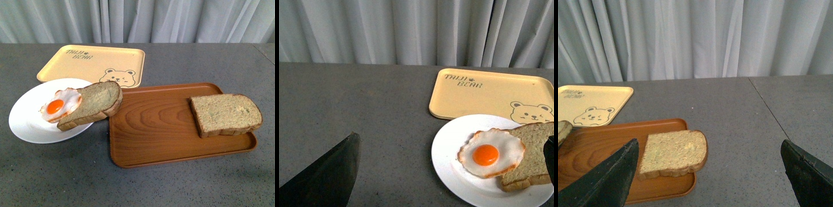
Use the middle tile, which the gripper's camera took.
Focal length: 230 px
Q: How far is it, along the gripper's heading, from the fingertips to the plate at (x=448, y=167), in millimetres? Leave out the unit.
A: 183
